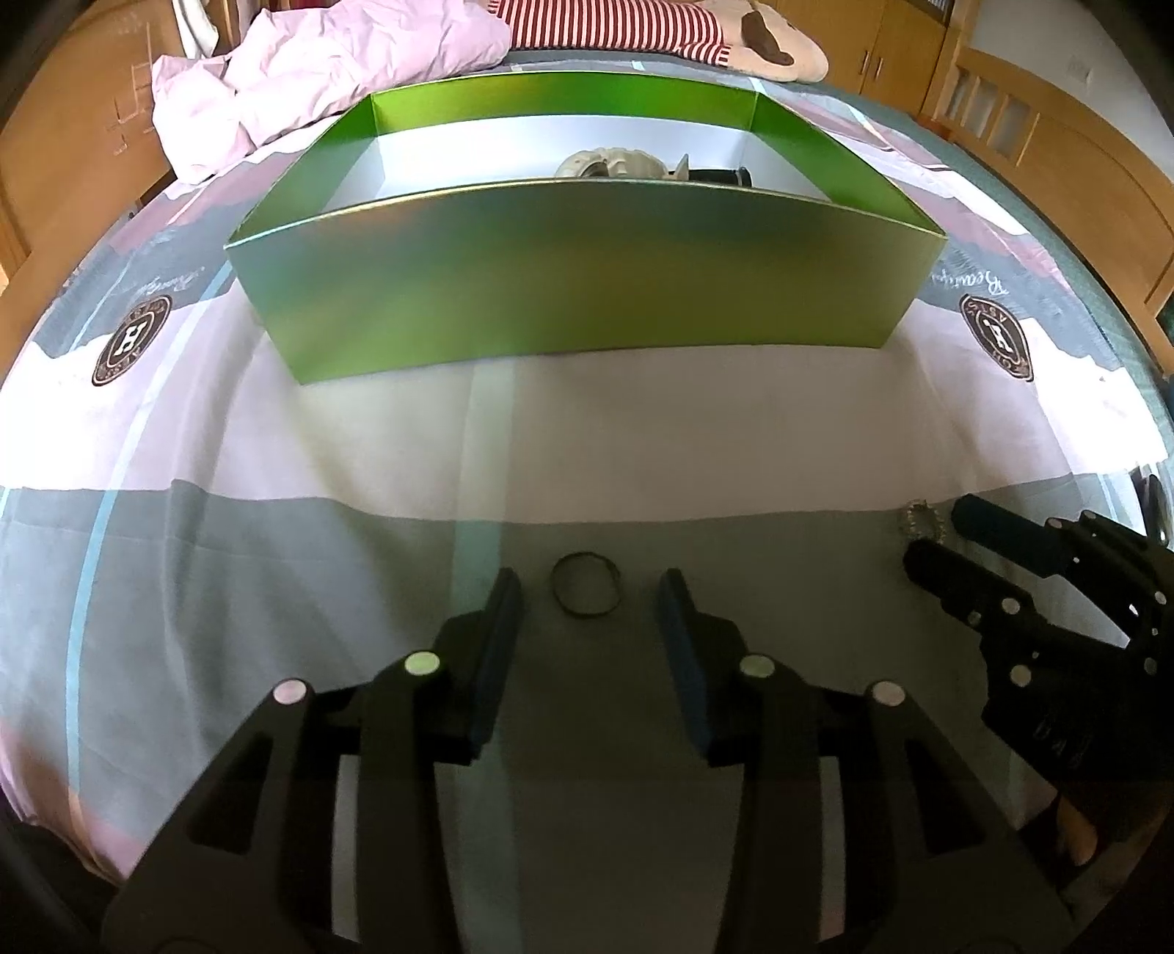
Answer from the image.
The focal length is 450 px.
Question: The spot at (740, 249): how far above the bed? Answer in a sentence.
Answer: It's 1.9 inches up.

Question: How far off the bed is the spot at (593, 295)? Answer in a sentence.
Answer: It's 1.1 inches up.

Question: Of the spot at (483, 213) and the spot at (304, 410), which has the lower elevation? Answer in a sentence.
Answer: The spot at (304, 410) is lower.

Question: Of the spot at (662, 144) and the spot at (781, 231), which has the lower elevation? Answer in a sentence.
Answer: It's the spot at (662, 144).

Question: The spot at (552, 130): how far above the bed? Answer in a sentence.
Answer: Its height is 1.0 inches.

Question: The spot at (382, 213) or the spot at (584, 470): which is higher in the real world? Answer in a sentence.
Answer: The spot at (382, 213) is higher.

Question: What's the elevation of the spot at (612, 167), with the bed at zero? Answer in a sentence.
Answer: It's 1.2 inches up.

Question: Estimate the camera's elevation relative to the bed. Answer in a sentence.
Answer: It's 4.9 inches up.

